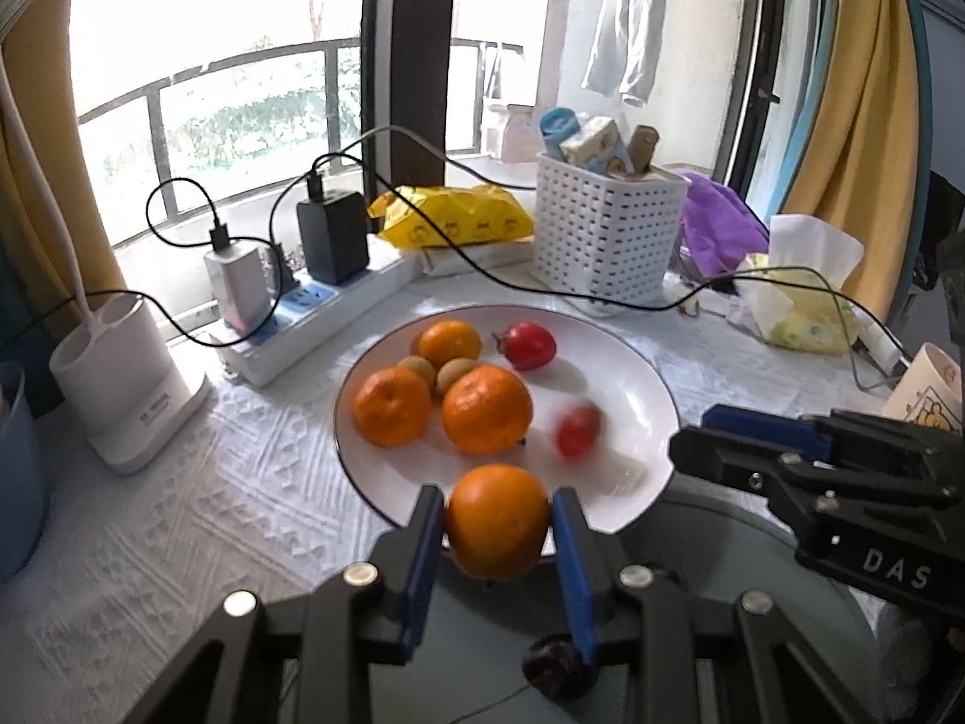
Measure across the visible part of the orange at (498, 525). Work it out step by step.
Real span ≈ 3.5 cm
Opposite edges: (498, 464), (498, 580)
Apparent span = 580 − 464 = 116 px
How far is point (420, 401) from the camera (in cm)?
19.8
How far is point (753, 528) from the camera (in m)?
0.182
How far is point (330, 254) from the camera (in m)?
0.267
